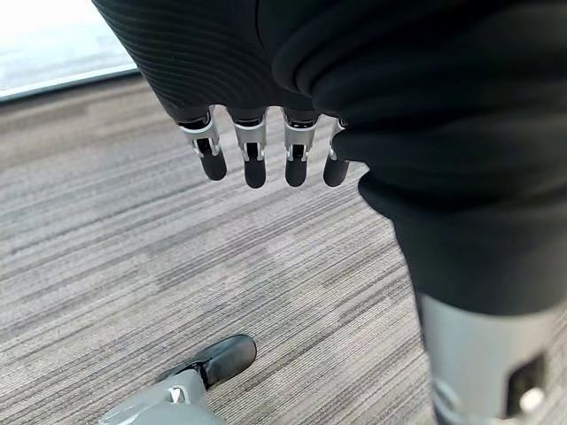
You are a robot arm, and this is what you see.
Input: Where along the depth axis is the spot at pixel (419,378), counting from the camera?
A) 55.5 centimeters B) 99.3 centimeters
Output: A
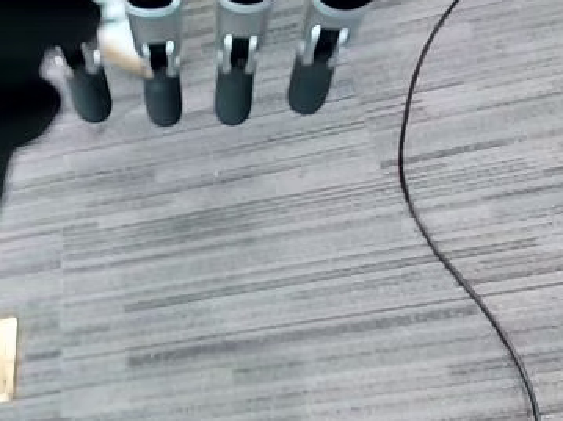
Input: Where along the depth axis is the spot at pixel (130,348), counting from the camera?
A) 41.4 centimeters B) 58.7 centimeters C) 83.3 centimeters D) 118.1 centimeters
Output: B
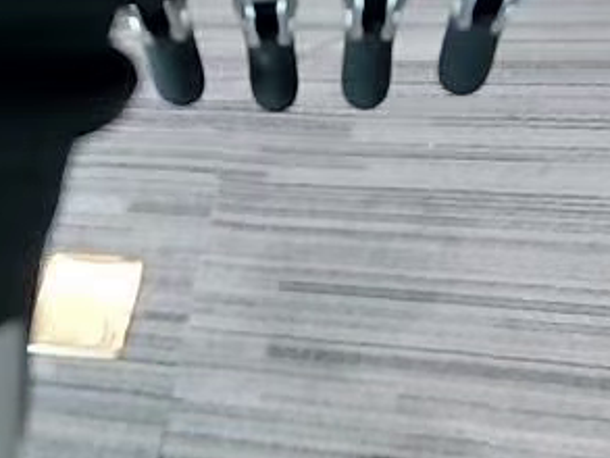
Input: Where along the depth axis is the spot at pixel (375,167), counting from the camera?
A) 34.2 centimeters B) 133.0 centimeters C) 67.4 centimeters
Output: C
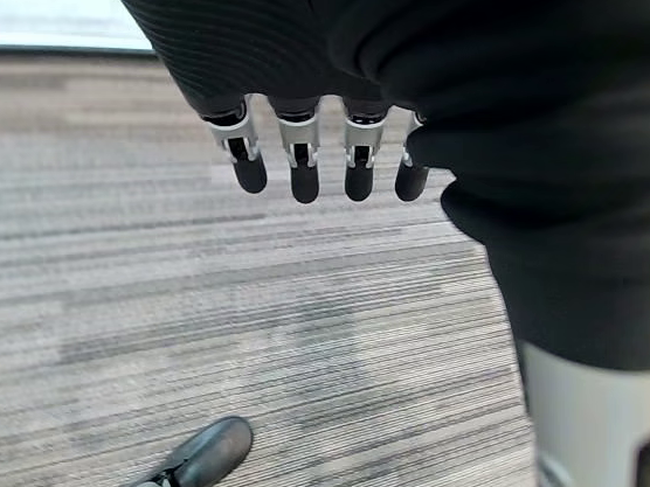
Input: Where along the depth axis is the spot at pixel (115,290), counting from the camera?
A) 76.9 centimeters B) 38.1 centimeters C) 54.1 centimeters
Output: C
